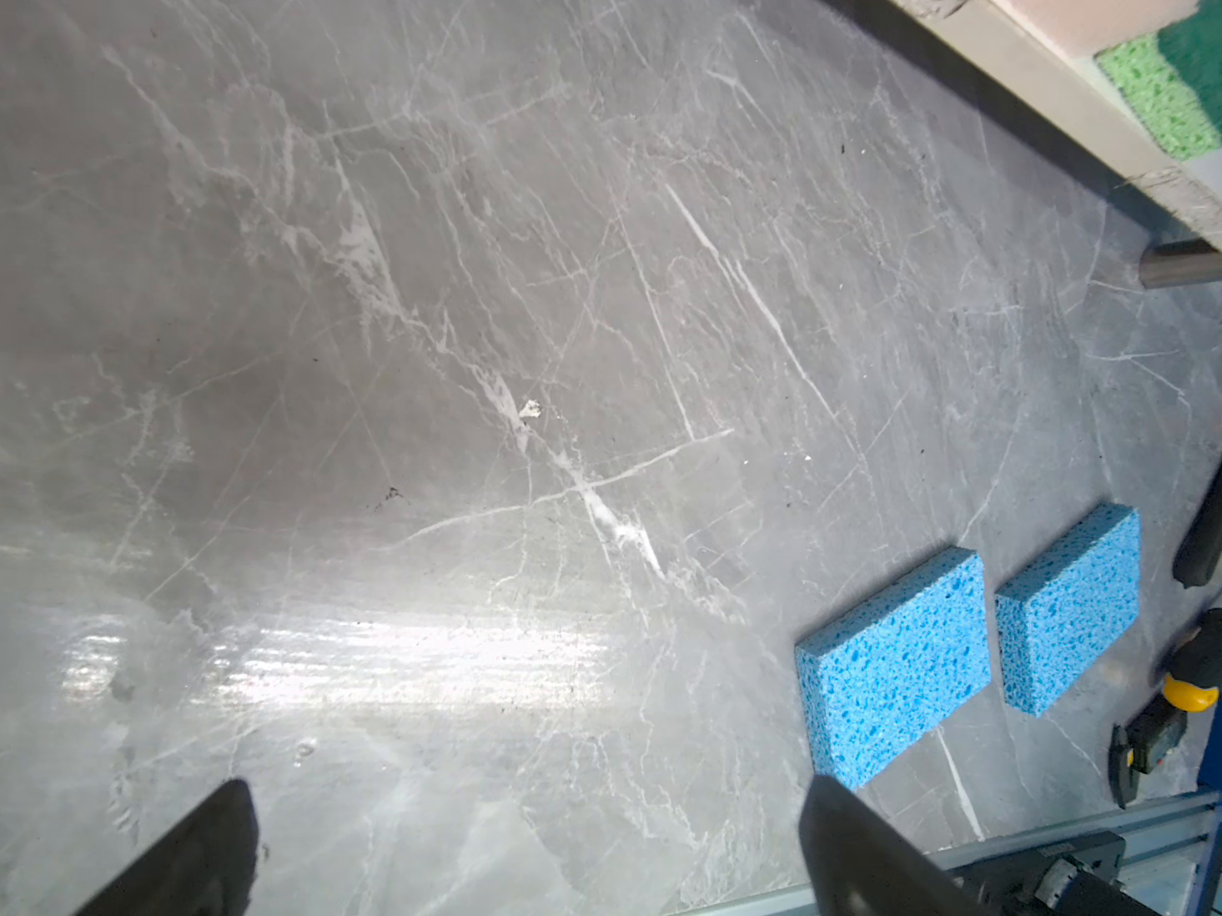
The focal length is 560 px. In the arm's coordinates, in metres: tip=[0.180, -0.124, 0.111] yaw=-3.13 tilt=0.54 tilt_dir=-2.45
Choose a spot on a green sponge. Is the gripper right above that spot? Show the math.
Green sponge: at (1187, 74)
Spot straight below the gripper: (406, 618)
Gap right in the picture ~ 0.237 m
Gap up in the picture ~ 0.161 m
Picture right, in the arm's axes = (cos(yaw), sin(yaw)) = (cos(-3.13), sin(-3.13)) = (-1.000, -0.012)
Picture up, in the arm's axes = (-sin(yaw), cos(yaw)) = (0.012, -1.000)
Move = gap right * picture right + gap up * picture up = 0.237 * (-1.000, -0.012) + 0.161 * (0.012, -1.000) = (-0.235, -0.164) m
Goal = tip + move = (0.180, -0.124) + (-0.235, -0.164) = (-0.055, -0.288) m
Distance to move = sqrt((-0.235)**2 + (-0.164)**2) = 0.287 m
Lined up (within 0.02 m)? 0.287 >= 0.02, so no
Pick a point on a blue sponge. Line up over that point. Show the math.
Blue sponge: at (892, 665)
Spot straight below the gripper: (406, 618)
Gap right in the picture ~ 0.228 m
Gap up in the picture ~ -0.053 m
Picture right, in the arm's axes = (cos(yaw), sin(yaw)) = (cos(-3.13), sin(-3.13)) = (-1.000, -0.012)
Picture up, in the arm's axes = (-sin(yaw), cos(yaw)) = (0.012, -1.000)
Move = gap right * picture right + gap up * picture up = 0.228 * (-1.000, -0.012) + (-0.053) * (0.012, -1.000) = (-0.229, 0.050) m
Goal = tip + move = (0.180, -0.124) + (-0.229, 0.050) = (-0.049, -0.074) m
Distance to move = sqrt((-0.229)**2 + 0.050**2) = 0.234 m
Lined up before moving (within 0.02 m)? 0.234 >= 0.02, so no
